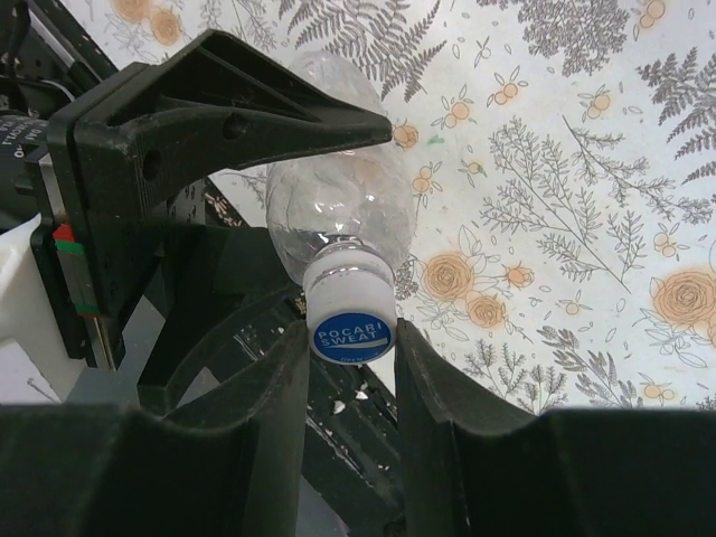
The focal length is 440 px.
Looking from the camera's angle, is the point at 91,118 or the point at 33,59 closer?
the point at 91,118

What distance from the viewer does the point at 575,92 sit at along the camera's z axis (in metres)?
0.301

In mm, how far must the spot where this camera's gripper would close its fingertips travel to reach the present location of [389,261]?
30

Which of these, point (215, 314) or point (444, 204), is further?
point (444, 204)

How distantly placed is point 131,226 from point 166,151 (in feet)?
0.114

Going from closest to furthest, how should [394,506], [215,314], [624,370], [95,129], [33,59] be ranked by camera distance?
1. [394,506]
2. [95,129]
3. [215,314]
4. [624,370]
5. [33,59]

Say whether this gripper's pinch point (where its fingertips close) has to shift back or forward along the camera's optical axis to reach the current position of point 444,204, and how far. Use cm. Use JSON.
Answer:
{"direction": "forward", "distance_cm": 19.5}

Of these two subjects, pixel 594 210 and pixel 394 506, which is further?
pixel 594 210

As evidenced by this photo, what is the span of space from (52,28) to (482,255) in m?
0.440

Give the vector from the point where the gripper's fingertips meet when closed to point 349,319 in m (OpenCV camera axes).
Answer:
(-0.001, -0.005, -0.017)

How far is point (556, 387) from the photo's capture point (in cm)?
35.6

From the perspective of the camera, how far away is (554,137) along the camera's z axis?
1.021ft

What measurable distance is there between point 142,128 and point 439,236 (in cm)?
27.7

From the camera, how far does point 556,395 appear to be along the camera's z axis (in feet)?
1.174

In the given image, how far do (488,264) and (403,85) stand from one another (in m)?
0.152

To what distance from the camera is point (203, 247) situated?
20.9 cm

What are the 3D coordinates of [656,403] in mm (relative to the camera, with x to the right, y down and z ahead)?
(232, 101, 338)

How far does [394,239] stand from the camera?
0.165m

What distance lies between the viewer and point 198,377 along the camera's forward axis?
0.455 meters

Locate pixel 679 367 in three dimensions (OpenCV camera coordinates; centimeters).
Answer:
(24.2, 7.1, 32.7)

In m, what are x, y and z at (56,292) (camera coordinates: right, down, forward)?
(-0.084, 0.005, 0.121)

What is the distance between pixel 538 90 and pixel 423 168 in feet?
0.316

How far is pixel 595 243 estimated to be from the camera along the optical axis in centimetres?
32.1

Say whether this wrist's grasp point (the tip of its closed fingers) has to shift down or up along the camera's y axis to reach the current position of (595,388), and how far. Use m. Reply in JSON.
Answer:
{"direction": "down", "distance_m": 0.073}

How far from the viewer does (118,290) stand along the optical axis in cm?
13.0

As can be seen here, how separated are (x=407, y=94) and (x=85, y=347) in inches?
10.92

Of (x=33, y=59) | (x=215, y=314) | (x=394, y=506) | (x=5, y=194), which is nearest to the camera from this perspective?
(x=394, y=506)
